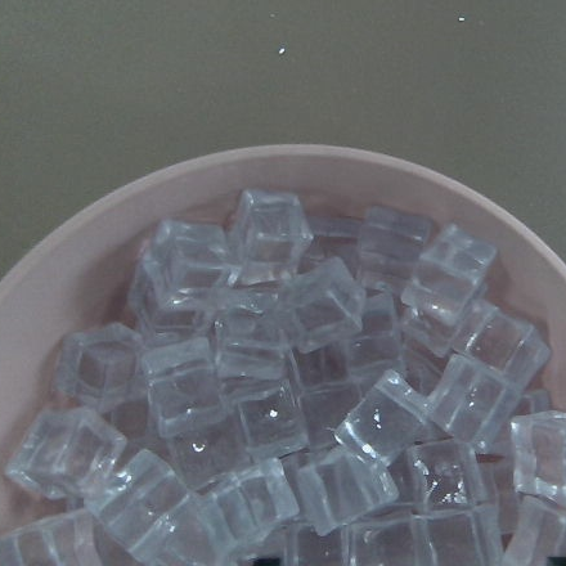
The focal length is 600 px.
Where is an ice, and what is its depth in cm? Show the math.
Pixel: (556, 443)
Opposite edges: (555, 410), (560, 504)
Size in pixels = √((560 − 555)² + (504 − 410)²) = 94 px
Actual size ≈ 2.9 cm
Depth = focal length × actual size / size in pixels = 600 × 2.9 / 94 = 18.5 cm
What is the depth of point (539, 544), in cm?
18.5
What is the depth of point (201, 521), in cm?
18.8
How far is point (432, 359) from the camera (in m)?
0.206
